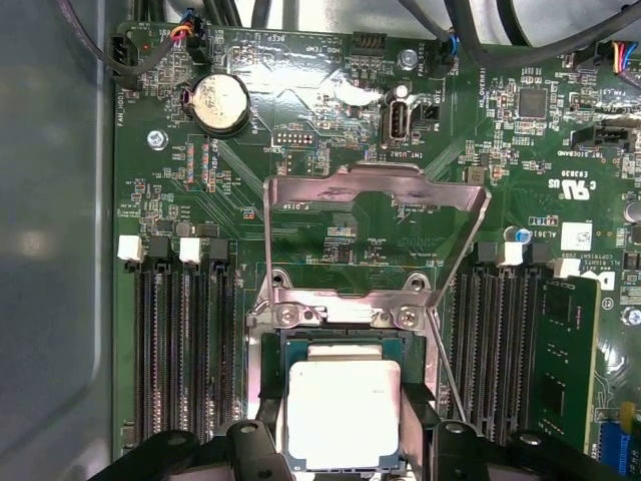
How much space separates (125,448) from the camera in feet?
0.510

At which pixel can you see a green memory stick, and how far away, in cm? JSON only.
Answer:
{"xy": [566, 362], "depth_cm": 14.2}

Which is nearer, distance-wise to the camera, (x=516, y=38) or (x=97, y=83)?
(x=97, y=83)

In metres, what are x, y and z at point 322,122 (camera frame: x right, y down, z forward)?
(0.001, -0.048, 0.154)

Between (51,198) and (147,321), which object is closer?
(51,198)

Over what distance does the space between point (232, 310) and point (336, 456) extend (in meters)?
0.068

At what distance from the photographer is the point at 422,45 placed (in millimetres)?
155

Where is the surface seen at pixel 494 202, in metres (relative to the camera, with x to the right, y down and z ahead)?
(0.071, -0.017, 0.160)

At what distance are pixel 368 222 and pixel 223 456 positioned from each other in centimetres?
9.5

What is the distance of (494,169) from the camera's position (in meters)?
0.158

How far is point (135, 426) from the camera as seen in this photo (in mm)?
155

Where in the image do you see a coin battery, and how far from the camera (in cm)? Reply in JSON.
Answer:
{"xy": [221, 103], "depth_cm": 14.6}

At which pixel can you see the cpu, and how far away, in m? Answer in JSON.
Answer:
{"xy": [343, 411], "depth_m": 0.145}

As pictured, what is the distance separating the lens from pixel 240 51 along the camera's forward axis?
0.495ft

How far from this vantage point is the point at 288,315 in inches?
6.01

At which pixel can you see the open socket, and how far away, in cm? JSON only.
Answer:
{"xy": [341, 316], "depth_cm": 15.2}

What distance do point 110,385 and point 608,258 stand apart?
0.687ft

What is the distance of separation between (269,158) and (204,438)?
0.113 meters

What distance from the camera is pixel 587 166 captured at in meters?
0.162

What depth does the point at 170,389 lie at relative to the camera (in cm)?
15.4
